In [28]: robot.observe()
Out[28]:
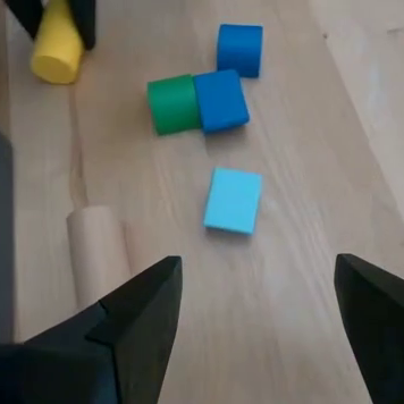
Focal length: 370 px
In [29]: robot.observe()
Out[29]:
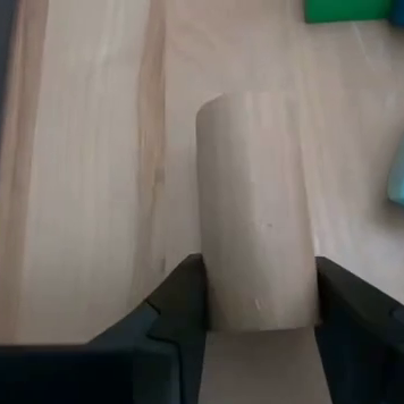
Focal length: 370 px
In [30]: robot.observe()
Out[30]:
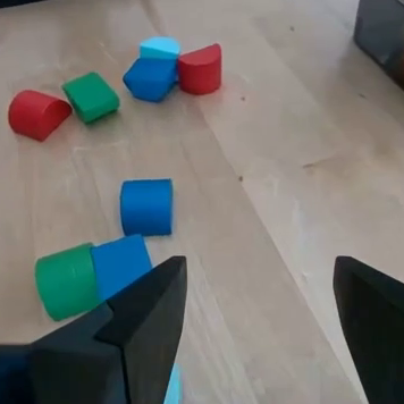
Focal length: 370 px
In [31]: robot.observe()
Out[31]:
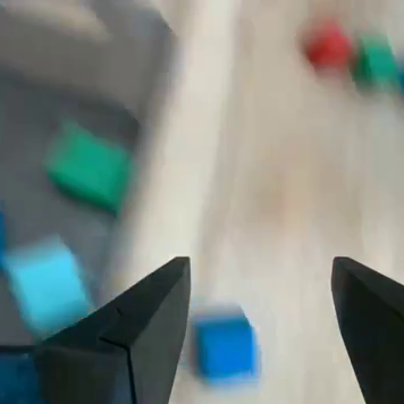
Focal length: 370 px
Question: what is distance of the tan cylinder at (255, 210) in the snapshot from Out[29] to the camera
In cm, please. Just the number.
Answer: 9.1

